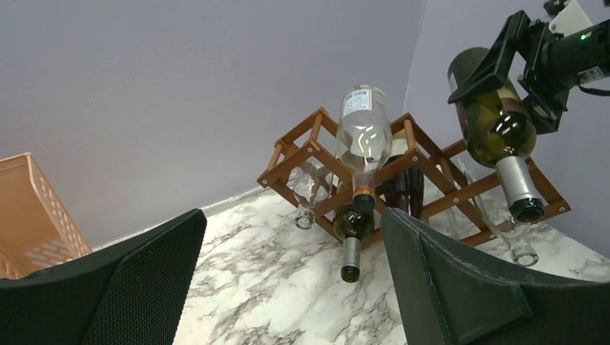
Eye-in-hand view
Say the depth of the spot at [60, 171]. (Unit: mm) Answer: 506
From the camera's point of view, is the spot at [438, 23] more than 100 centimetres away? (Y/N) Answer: N
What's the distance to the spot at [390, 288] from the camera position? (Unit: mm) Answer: 532
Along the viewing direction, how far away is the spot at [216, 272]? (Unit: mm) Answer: 561
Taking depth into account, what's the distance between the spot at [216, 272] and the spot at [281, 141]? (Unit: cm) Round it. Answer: 27
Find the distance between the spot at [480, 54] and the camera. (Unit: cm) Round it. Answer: 44
